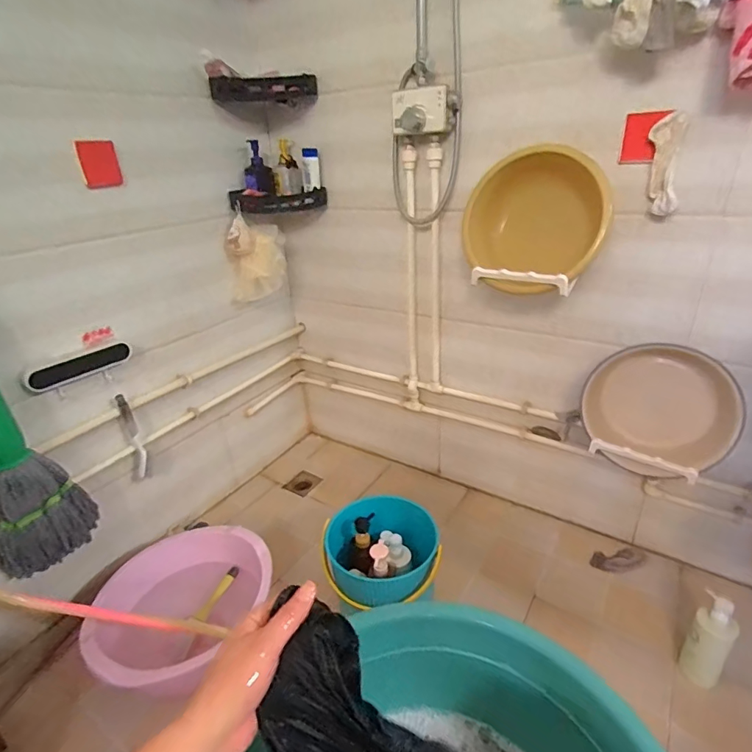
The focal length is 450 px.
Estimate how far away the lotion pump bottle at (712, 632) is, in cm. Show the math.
Edge pixels: (728, 599), (692, 683)
Actual span ≈ 18.6 cm
Apparent span = √((728 − 692)² + (683 − 599)²) = 91 px
Depth = focal length × actual span / apparent span = 450 × 18.6 / 91 = 92.0 cm
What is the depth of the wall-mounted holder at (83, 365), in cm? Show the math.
Edge pixels: (24, 386), (130, 349)
Actual span ≈ 25.8 cm
Apparent span = √((130 − 24)² + (386 − 349)²) = 112 px
Depth = focal length × actual span / apparent span = 450 × 25.8 / 112 = 103.7 cm
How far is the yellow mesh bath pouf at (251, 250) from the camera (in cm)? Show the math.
Edge pixels: (239, 210), (255, 301)
Actual span ≈ 28.2 cm
Apparent span = √((255 − 239)² + (301 − 210)²) = 92 px
Depth = focal length × actual span / apparent span = 450 × 28.2 / 92 = 137.9 cm
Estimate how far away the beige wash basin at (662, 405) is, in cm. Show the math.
Edge pixels: (580, 413), (745, 413)
Actual span ≈ 35.0 cm
Apparent span = 745 − 580 = 165 px
Depth = focal length × actual span / apparent span = 450 × 35.0 / 165 = 95.5 cm
